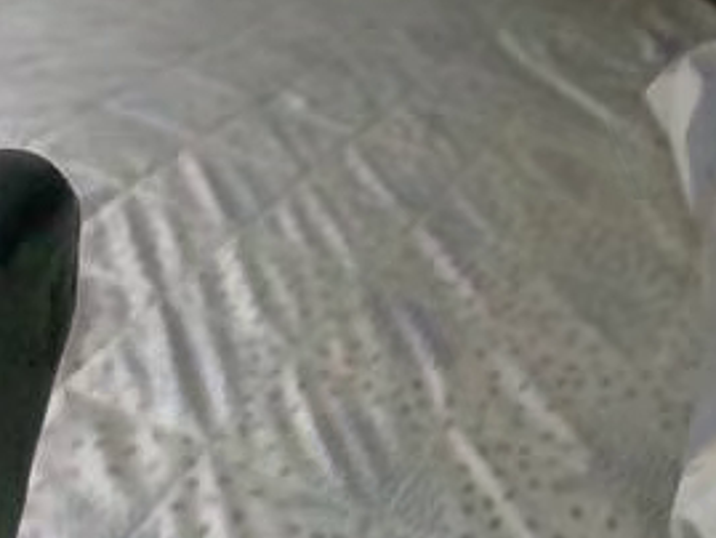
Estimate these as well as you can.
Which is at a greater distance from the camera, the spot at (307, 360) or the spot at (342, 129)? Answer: The spot at (342, 129).
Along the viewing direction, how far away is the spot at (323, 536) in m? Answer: 0.556 meters.
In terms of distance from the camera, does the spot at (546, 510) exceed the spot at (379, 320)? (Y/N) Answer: N.
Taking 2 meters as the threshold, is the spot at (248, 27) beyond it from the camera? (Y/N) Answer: N.
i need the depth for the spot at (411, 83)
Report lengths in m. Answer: 0.998 meters.
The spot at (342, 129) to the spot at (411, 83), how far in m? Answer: 0.125 meters.
